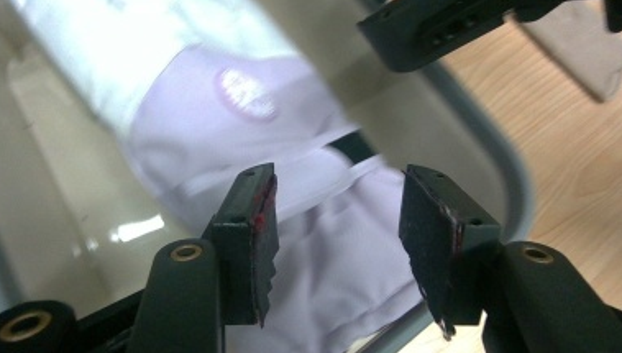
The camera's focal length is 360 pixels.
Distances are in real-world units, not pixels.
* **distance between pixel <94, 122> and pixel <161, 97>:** 10.6 cm
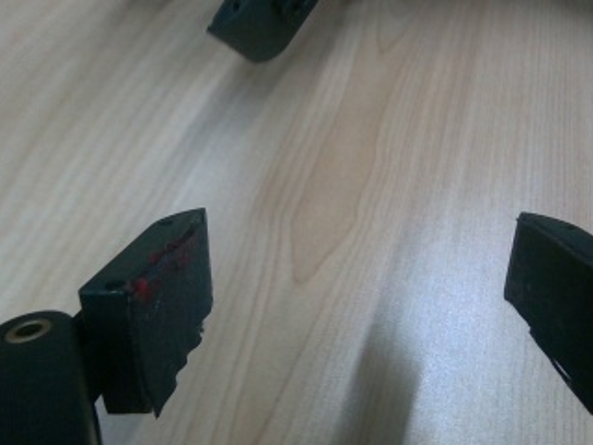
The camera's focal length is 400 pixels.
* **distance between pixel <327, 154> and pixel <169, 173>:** 6.3 cm
